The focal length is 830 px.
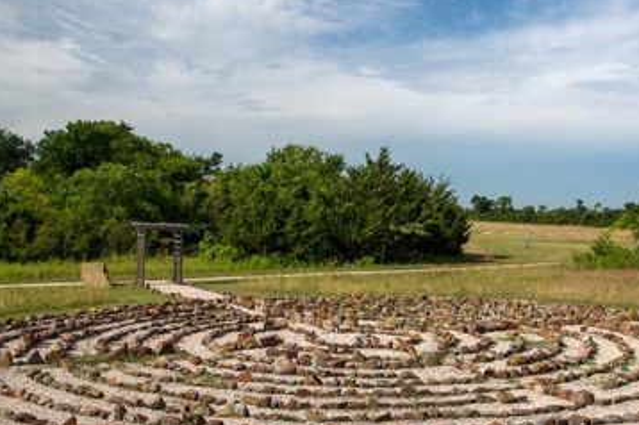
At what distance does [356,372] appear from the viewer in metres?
13.5

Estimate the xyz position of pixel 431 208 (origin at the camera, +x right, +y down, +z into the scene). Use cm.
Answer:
(622, -25, 4585)

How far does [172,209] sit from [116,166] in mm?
4061

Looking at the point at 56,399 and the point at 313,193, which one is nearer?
the point at 56,399

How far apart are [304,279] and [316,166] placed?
32.9 metres

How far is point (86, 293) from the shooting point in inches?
951

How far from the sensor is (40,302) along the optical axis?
2203cm

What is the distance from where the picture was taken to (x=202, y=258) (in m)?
41.0

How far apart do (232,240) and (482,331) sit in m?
23.4

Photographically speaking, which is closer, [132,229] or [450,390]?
[450,390]

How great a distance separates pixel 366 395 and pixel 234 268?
25267 millimetres

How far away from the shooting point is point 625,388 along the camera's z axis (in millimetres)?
12632

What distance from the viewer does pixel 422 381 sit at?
1295 centimetres

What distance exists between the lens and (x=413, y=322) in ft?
64.0

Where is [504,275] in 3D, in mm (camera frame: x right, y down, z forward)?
(7255, 2489, 32182)

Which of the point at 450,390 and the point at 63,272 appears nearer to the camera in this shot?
the point at 450,390

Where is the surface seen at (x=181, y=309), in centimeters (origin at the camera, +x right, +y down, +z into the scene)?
(-346, 244, 2098)

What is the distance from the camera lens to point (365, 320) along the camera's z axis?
1981 centimetres

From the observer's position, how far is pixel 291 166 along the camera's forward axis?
179 ft

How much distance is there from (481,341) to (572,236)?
186 ft

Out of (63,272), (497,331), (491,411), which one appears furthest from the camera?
(63,272)

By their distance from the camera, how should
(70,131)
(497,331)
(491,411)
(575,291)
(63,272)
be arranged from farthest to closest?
(70,131), (63,272), (575,291), (497,331), (491,411)

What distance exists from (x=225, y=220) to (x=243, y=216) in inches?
113
